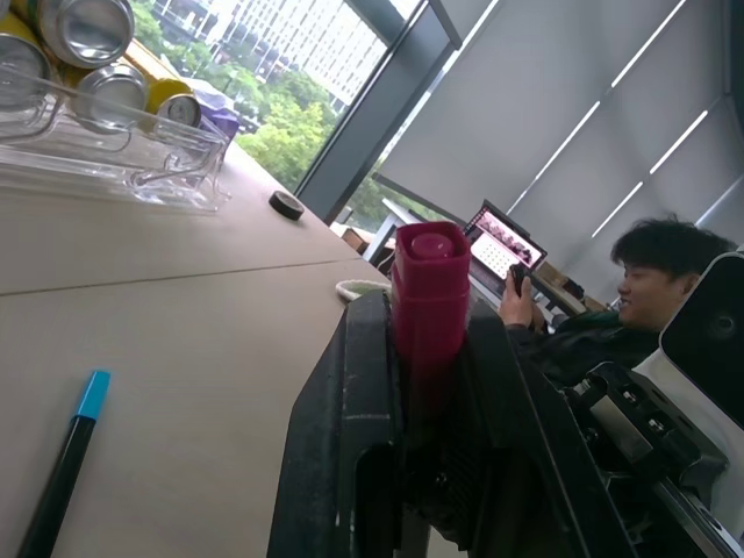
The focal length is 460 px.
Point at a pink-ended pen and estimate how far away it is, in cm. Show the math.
Pixel: (429, 297)
Edges: (430, 222), (430, 412)
Apparent size = 412 − 222 = 190 px
Real size ≈ 2.9 cm
Depth = focal length × real size / apparent size = 460 × 2.9 / 190 = 7.0 cm
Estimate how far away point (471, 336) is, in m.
0.072
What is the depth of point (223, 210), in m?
0.521
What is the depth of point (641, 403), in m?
0.131
